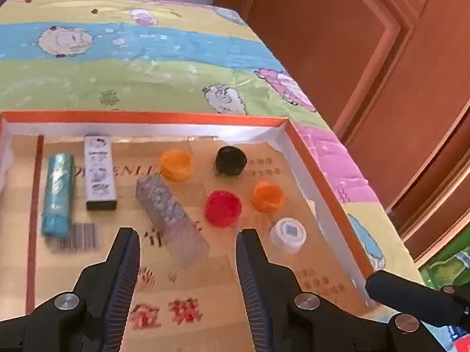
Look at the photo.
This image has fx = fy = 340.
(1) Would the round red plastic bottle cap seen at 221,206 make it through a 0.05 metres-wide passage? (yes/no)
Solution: yes
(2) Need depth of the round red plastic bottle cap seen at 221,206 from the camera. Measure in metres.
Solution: Roughly 0.280 metres from the viewpoint.
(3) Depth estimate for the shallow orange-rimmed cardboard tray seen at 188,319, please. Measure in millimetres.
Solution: That's 205 millimetres.
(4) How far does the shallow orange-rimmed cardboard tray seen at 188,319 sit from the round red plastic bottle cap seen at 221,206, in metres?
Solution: The distance is about 0.104 metres.
